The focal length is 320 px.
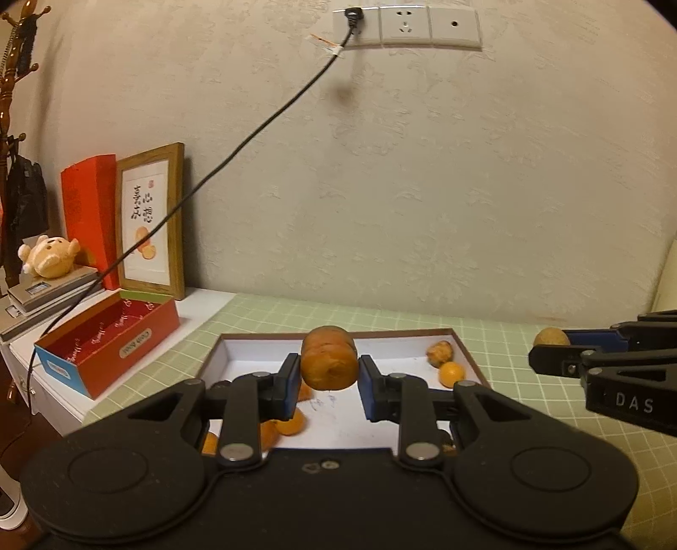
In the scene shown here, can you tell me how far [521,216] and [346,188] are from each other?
1.054 ft

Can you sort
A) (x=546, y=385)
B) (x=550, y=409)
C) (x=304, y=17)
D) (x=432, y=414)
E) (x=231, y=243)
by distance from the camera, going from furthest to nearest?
1. (x=231, y=243)
2. (x=304, y=17)
3. (x=546, y=385)
4. (x=550, y=409)
5. (x=432, y=414)

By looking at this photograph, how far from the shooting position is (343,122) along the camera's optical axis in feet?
1.66

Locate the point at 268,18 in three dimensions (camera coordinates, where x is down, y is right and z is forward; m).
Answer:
(-0.541, -0.129, 0.454)

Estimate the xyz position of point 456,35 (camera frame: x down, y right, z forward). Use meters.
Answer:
(-0.431, 0.213, 0.379)

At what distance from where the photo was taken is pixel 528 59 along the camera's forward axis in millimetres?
358

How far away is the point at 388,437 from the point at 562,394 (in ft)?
0.83

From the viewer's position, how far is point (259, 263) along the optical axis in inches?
26.03

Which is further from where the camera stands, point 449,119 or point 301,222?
point 301,222

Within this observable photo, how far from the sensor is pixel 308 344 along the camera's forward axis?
6.10 inches

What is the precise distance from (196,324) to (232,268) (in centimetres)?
18.1

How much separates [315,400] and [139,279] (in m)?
0.58

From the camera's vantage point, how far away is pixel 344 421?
0.33 metres

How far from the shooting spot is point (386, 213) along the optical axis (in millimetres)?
546

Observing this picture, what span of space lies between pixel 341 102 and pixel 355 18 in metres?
0.17

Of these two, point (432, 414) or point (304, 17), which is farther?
point (304, 17)

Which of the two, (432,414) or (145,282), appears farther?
(145,282)

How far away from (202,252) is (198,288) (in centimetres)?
8.7

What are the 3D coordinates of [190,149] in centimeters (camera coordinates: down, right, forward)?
(-31.1, -32.2, 61.3)

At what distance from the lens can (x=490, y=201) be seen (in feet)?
1.58

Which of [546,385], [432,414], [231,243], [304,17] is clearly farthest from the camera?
[231,243]

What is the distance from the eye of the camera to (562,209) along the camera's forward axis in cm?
43.9

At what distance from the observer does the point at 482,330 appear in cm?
49.8
